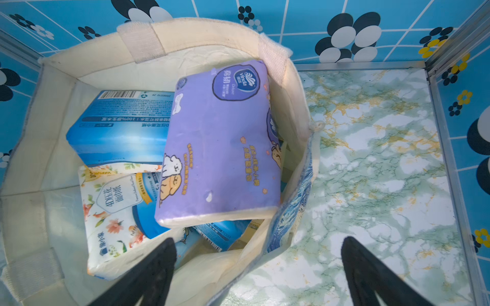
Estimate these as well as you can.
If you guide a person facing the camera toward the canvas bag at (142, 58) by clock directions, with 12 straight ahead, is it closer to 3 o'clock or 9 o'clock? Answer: 3 o'clock.
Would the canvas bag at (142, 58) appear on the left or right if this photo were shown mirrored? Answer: Right.
